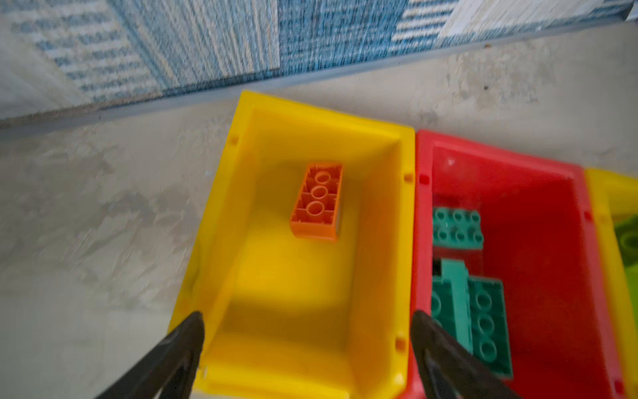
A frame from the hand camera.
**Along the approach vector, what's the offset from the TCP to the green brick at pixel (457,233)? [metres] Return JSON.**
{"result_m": 0.092}

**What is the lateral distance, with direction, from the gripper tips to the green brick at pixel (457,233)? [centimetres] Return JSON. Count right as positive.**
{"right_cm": 13.0}

